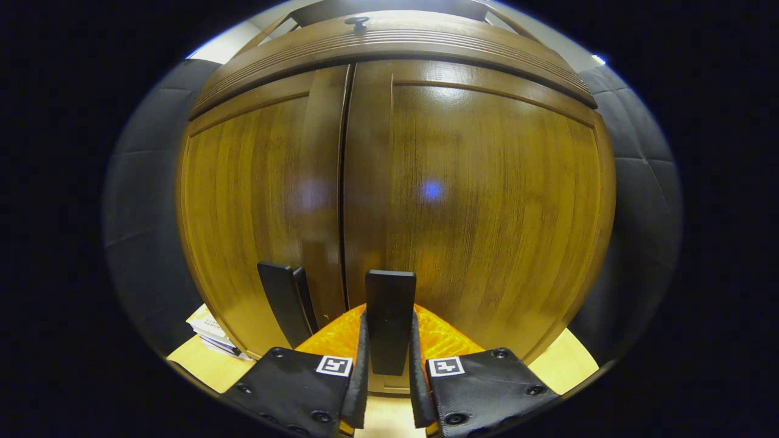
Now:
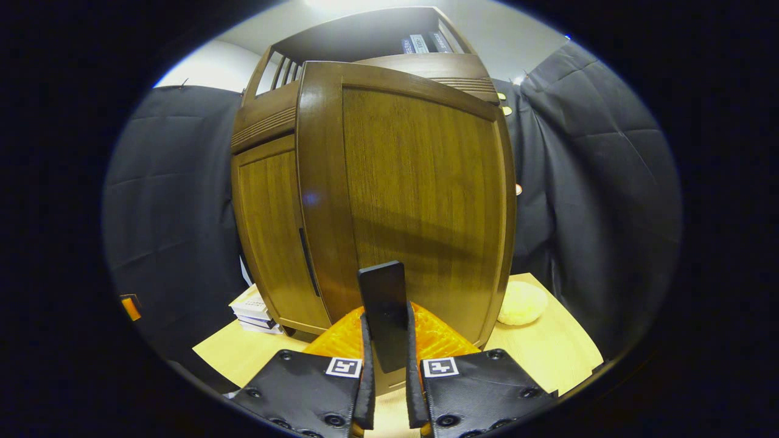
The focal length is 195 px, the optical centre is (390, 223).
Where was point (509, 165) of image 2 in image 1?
moved
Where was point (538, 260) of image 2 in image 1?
hidden
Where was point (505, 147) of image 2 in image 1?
moved
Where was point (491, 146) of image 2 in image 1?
moved
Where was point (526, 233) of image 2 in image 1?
hidden
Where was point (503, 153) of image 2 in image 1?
moved
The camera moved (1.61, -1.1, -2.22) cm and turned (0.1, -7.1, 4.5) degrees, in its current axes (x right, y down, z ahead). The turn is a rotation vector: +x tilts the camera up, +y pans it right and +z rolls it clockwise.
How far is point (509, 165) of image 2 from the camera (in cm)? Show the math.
Match in image 1: it moved, so can't triangulate
Depth by eye ≈ 16.5 cm
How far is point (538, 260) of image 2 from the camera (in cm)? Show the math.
Match in image 1: hidden, so can't triangulate
Depth by eye ≈ 68.6 cm
